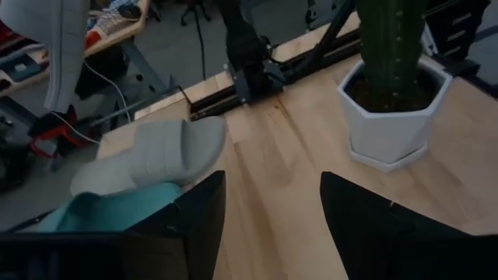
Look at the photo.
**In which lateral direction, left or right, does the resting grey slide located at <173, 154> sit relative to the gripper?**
left

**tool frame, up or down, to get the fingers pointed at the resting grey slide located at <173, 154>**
down

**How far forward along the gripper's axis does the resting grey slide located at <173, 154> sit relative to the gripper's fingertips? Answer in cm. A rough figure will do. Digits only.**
22

